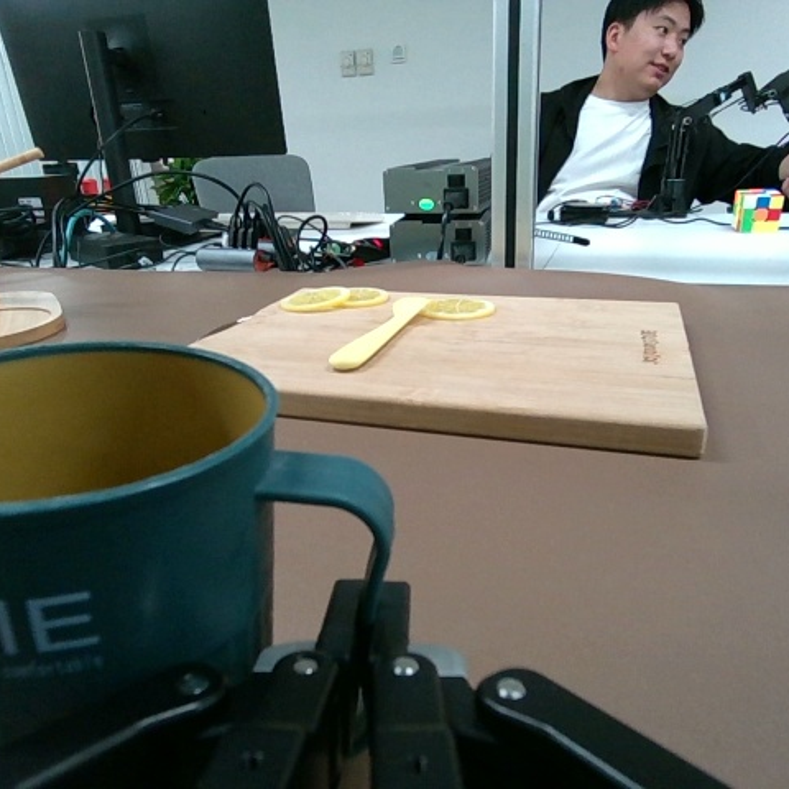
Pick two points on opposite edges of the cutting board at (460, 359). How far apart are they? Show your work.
Actual span ≈ 32.7 cm
Edge pixels: (206, 337), (696, 381)
Apparent span = sqrt((696 - 206)^2 + (381 - 337)^2) = 492 px
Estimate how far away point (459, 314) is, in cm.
48.2
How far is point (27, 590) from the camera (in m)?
0.088
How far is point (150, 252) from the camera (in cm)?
94.8
